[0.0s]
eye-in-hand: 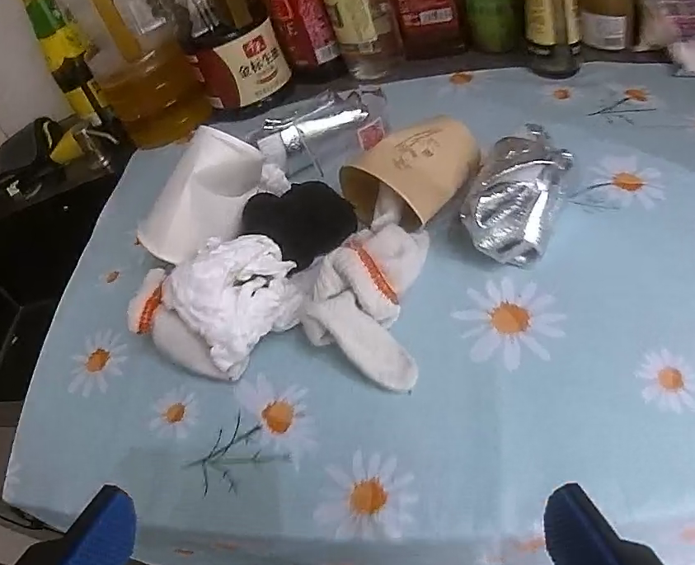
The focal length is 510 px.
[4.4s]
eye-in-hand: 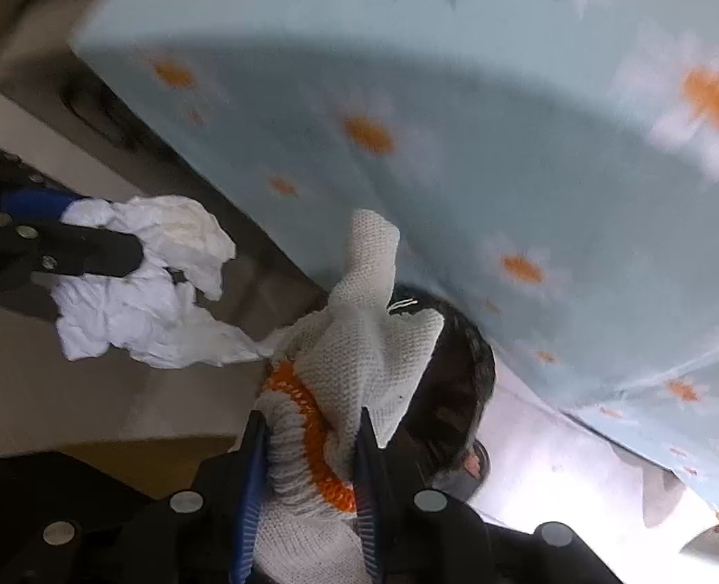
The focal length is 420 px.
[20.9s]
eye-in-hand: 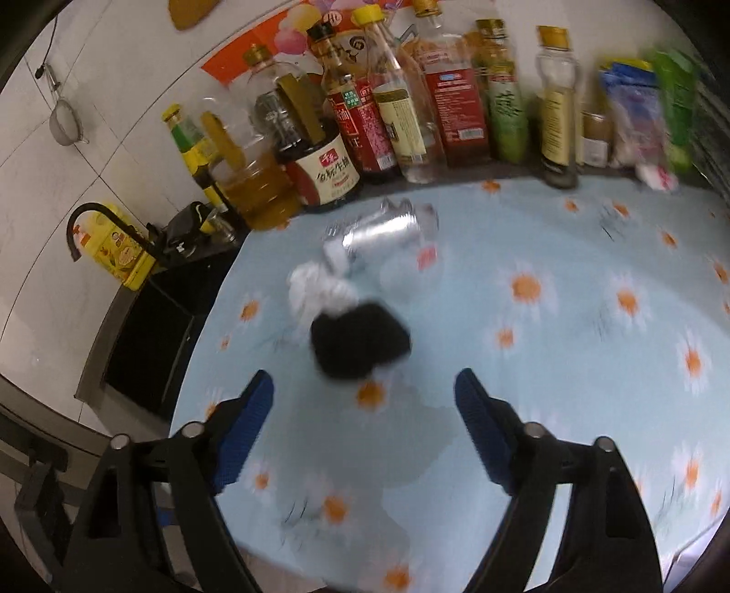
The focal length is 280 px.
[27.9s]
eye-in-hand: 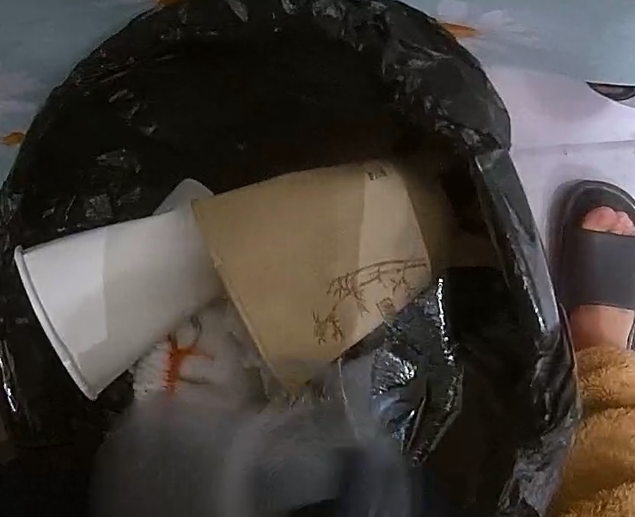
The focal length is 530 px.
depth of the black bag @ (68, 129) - 19.9 cm
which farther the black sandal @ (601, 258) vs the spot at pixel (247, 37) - the black sandal @ (601, 258)
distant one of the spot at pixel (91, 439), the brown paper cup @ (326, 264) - the spot at pixel (91, 439)
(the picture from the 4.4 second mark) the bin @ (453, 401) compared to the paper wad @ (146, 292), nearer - the paper wad
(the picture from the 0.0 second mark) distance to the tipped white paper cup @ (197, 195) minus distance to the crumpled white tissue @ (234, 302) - 4.5 cm
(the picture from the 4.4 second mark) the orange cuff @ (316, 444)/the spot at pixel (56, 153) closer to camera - the orange cuff @ (316, 444)
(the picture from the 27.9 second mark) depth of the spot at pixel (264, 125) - 22.0 cm
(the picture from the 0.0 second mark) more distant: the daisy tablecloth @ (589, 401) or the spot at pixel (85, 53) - the spot at pixel (85, 53)
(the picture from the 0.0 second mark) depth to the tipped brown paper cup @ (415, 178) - 30.9 cm
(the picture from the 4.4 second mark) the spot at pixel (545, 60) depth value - 8.5 cm
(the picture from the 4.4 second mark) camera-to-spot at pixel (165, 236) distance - 14.4 cm
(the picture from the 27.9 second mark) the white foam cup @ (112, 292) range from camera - 19.6 cm
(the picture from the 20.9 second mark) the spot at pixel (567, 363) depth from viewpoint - 16.4 cm
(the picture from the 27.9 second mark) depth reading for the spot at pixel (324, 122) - 20.7 cm
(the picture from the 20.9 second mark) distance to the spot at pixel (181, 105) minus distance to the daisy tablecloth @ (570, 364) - 14.8 cm
